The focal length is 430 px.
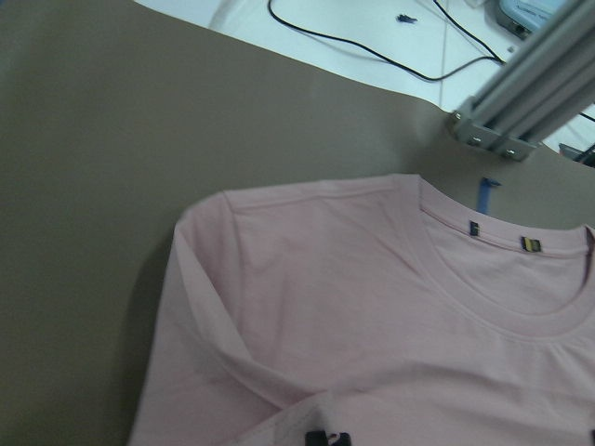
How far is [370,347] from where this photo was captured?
27.6 centimetres

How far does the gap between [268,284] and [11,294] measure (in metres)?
0.143

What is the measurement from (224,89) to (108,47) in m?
0.089

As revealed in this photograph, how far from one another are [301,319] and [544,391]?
177 mm

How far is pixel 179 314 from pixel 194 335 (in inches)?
0.60

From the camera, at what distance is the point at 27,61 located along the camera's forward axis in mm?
295

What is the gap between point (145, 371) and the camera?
0.782 feet

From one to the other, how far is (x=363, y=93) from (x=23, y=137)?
25.1 centimetres

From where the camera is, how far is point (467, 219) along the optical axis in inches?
13.25

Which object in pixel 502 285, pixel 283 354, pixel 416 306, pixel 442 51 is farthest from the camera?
pixel 442 51

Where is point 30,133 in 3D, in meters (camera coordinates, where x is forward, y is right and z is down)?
(0.275, -0.171, -0.059)

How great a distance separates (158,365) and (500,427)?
21.7 cm

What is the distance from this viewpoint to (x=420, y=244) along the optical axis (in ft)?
1.038

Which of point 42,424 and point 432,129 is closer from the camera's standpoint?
point 42,424

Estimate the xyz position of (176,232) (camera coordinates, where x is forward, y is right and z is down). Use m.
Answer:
(0.268, -0.075, 0.004)

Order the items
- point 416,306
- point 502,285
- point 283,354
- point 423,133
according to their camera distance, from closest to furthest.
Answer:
point 283,354 → point 416,306 → point 502,285 → point 423,133

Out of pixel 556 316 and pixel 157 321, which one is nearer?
pixel 157 321

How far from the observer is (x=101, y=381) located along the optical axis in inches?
9.07

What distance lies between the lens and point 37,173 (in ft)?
0.874

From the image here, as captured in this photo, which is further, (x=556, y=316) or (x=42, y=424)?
(x=556, y=316)

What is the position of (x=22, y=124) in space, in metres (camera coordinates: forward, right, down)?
(0.276, -0.176, -0.065)

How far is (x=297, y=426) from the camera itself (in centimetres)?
22.3

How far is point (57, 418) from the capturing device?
0.218 m
